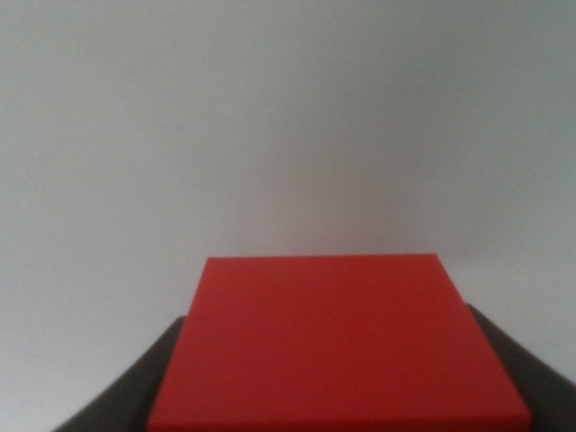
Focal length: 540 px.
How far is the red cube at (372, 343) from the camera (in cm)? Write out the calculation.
Physical span ≈ 5.6 cm
Endpoints: (177, 343), (489, 343)
Span in the image = 489 − 177 = 312 px
Distance = focal length × physical span ÷ span in the image = 540 × 5.6 ÷ 312 = 9.7 cm
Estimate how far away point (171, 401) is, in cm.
8.3
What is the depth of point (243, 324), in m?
0.101
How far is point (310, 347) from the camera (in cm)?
9.4
